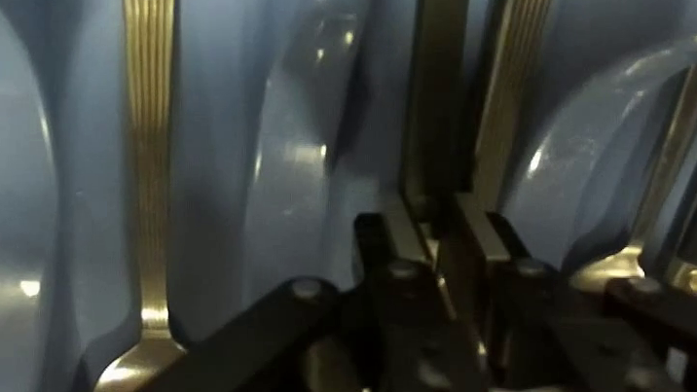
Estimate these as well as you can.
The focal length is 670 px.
* **camera depth of the dark-handled utensil located at 444,17:** 14.9 centimeters
* **the spot at pixel 497,189 distance from lens:** 17.8 centimeters
* **the spot at pixel 203,388 vs the spot at pixel 29,218 closest:** The spot at pixel 203,388
* **the spot at pixel 474,369 camera distance:** 9.4 centimeters
